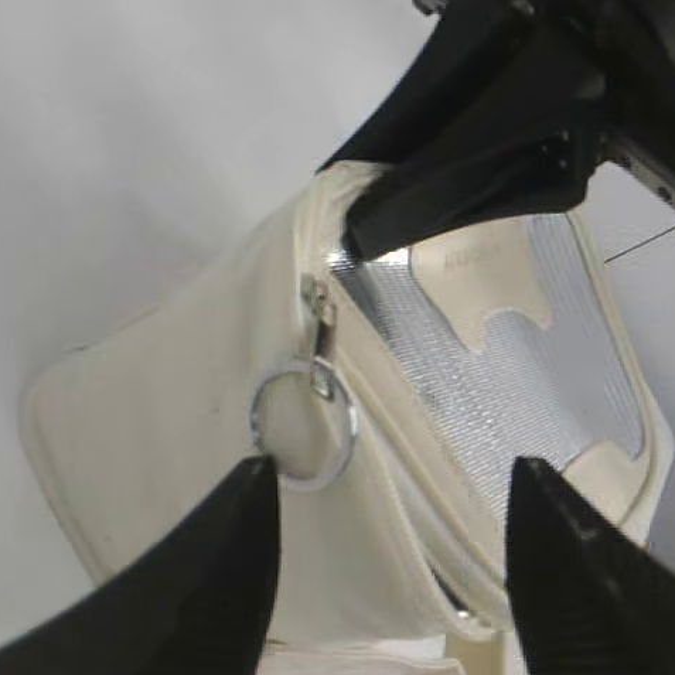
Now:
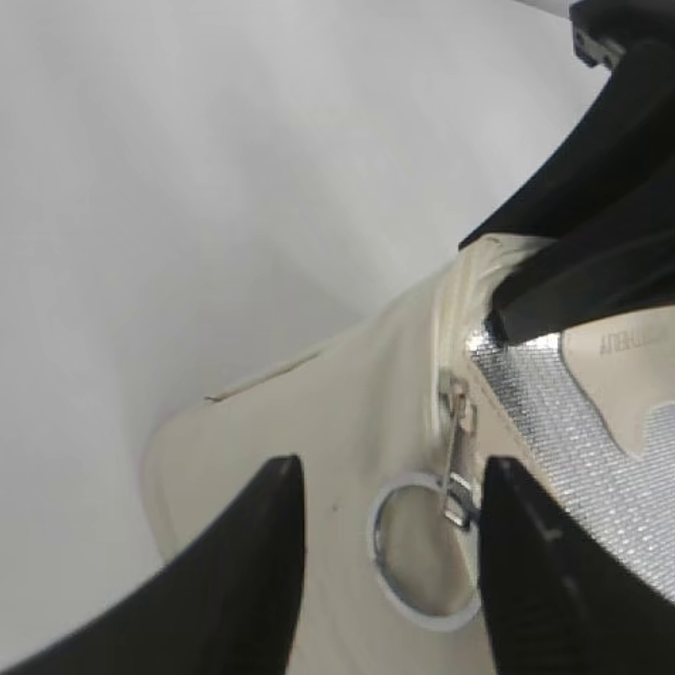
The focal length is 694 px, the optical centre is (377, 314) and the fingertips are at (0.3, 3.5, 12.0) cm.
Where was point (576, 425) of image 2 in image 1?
[425, 326]
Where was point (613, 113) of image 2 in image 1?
[441, 52]
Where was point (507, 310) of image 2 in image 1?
[360, 227]
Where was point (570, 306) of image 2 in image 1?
[415, 223]
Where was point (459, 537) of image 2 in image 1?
[324, 405]
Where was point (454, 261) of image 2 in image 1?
[310, 186]
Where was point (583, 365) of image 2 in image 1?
[430, 279]
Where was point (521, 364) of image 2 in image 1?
[376, 277]
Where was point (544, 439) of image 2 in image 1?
[396, 336]
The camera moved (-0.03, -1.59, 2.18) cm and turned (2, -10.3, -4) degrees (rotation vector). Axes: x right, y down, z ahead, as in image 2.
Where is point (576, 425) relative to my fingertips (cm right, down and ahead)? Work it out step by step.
In image 1: (425, 326)
Lens distortion: small
Without the rotation = (425, 326) rotated by (-2, 10.3, 4) degrees = (552, 359)
Shift in y = 359 - 425 = -66 px
Pixels from centre = 359 - 314 = 45 px
Depth = (focal length * move down - pixels from centre * move ahead) / shift = (694 * (-1.59) - 45 * 2.18) / (-66) = (-1103.46 - 98.1) / (-66) = -1201.56 / (-66) = 18.2 cm
Right of the camera = (x - centre x) * depth / focal length = (576 - 377) * 18.2 / 694 = 5.2 cm
Down from the camera = (y - centre y) * depth / focal length = (425 - 314) * 18.2 / 694 = 2.9 cm
From the fingertips = (right, down, depth) - fingertips = (5.2, 2.9, 18.2) - (0.3, 3.5, 12.0) = (4.9, -0.6, 6.2) cm
Between the fingers? no
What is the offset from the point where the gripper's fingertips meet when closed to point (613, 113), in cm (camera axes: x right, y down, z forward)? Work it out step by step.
In image 1: (441, 52)
Lens distortion: small
Without the rotation = (441, 52) rotated by (-2, 10.3, 4) degrees = (587, 80)
Shift in y = 80 - 113 = -33 px
Pixels from centre = 80 - 314 = -234 px
Depth = (focal length * move down - pixels from centre * move ahead) / shift = (694 * (-1.59) - (-234) * 2.18) / (-33) = (-1103.46 - (-510.12)) / (-33) = -593.34 / (-33) = 18.0 cm
Right of the camera = (x - centre x) * depth / focal length = (613 - 377) * 18.0 / 694 = 6.1 cm
Down from the camera = (y - centre y) * depth / focal length = (113 - 314) * 18.0 / 694 = -5.2 cm
From the fingertips = (right, down, depth) - fingertips = (6.1, -5.2, 18.0) - (0.3, 3.5, 12.0) = (5.8, -8.7, 6.0) cm
Between the fingers? no
